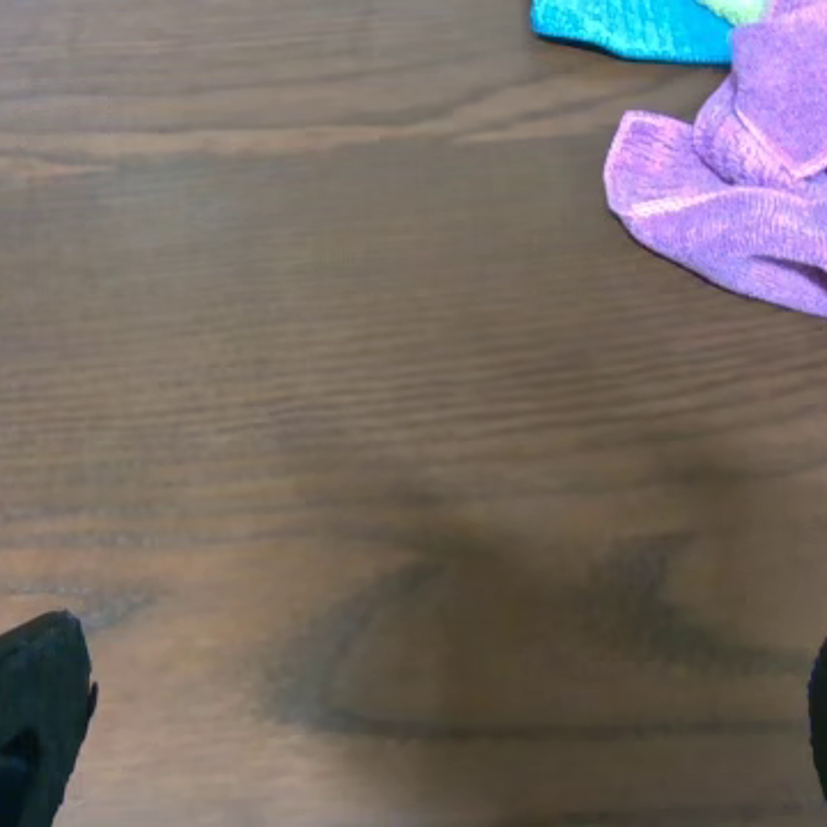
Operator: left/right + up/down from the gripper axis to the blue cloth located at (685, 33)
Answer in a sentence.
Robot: Shift 0.110 m to the right and 0.088 m up.
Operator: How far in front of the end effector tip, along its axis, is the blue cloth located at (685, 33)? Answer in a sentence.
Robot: It's 0.318 m.
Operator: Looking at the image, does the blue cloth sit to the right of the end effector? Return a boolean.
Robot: True
